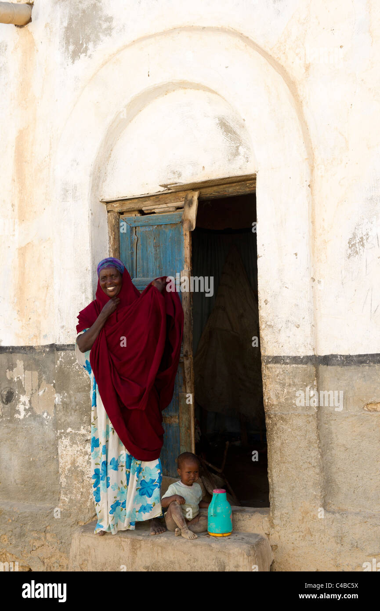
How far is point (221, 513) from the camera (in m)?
3.434
